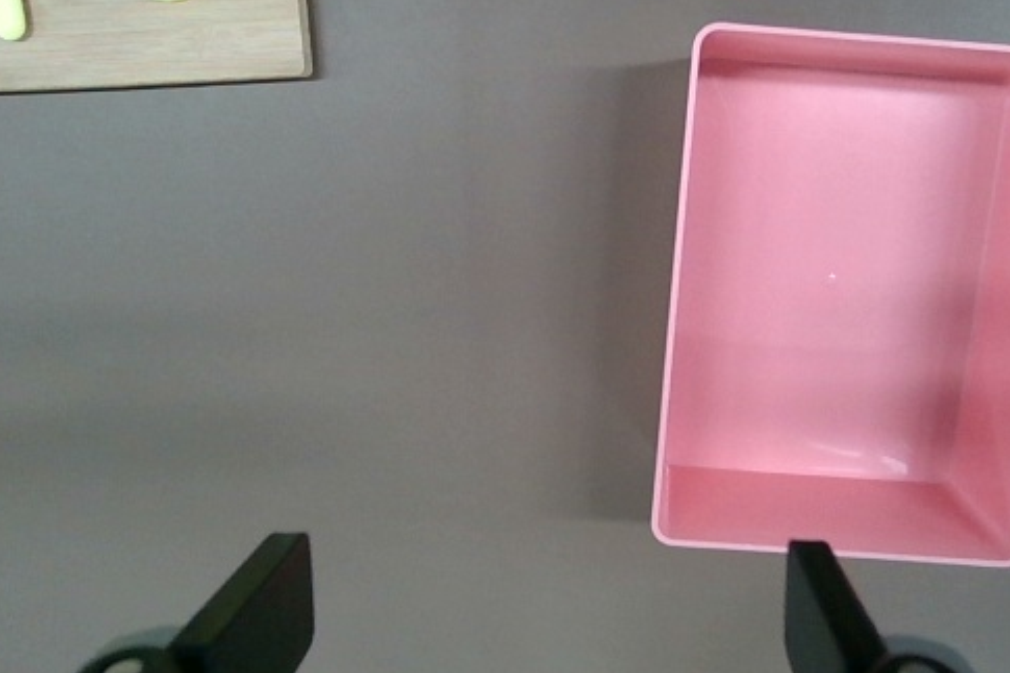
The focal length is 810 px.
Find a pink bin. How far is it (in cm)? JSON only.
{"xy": [884, 205], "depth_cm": 57.5}
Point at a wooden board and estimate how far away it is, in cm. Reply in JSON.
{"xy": [101, 34], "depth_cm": 55.3}
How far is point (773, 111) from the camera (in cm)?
56.4
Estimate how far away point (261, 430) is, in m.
0.608
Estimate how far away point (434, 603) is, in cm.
63.0
